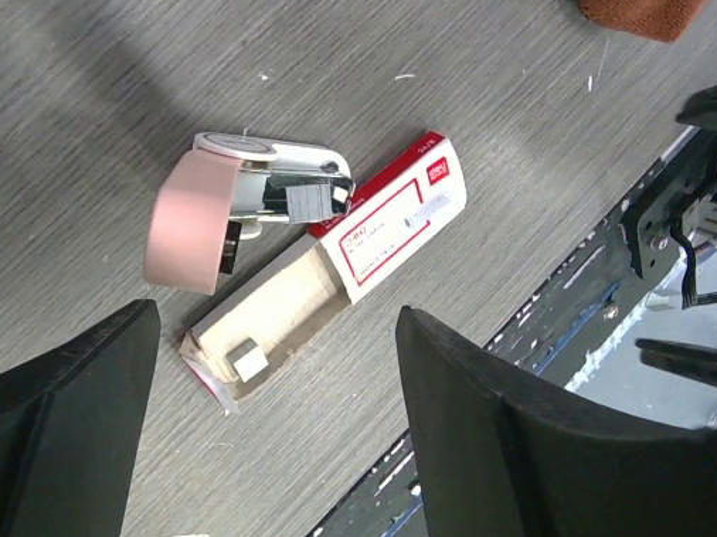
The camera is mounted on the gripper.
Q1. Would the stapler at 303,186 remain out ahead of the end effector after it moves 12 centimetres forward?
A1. No.

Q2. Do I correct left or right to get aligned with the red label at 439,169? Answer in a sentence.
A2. For the red label at 439,169, it's right.

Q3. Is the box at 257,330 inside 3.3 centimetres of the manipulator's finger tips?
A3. No.

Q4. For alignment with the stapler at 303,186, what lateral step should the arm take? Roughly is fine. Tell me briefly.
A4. For the stapler at 303,186: 1 centimetre right.

